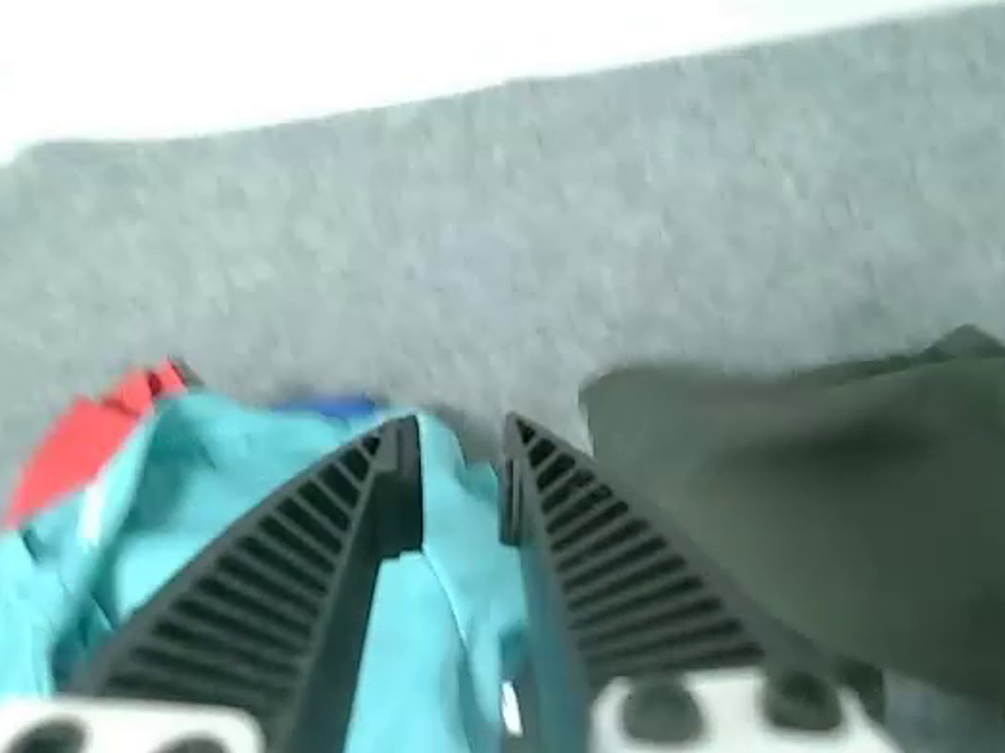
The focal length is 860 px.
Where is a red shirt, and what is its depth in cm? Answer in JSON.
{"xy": [81, 442], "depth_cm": 42.6}
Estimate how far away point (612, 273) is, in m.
0.431
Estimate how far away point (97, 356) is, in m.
0.492
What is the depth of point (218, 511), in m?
0.328
